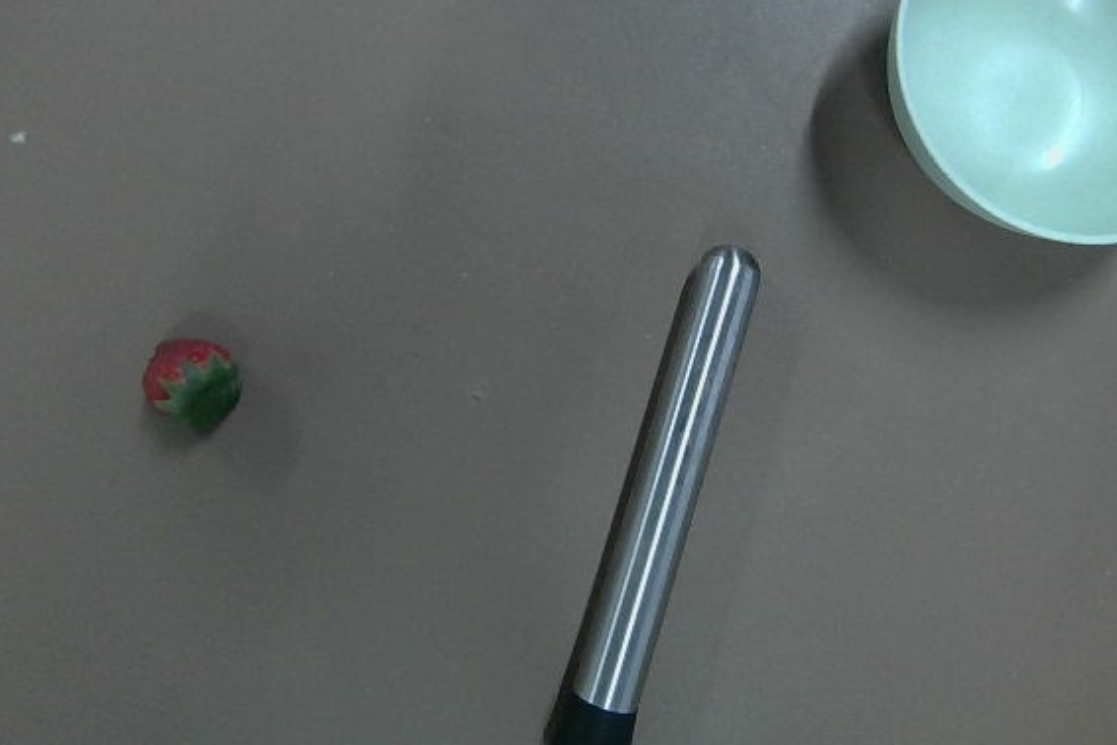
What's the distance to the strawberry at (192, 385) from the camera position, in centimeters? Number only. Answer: 32.1
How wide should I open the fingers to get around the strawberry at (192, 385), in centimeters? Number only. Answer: 3.3
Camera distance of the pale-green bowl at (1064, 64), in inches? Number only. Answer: 14.1
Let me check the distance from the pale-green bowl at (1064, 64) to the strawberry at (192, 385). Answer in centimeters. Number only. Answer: 35.1
